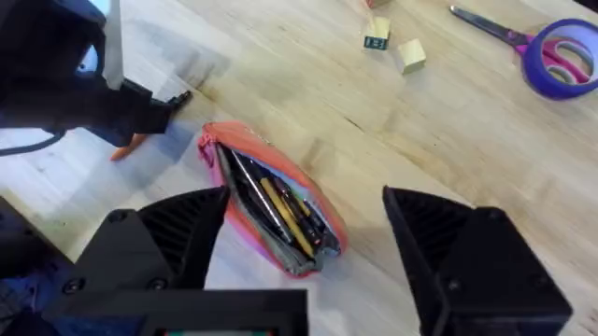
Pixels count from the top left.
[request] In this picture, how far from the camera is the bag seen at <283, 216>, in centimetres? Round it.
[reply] 41 centimetres
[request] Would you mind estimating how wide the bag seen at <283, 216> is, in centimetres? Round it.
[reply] 10 centimetres
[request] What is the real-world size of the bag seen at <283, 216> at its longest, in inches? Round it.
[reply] 8 inches
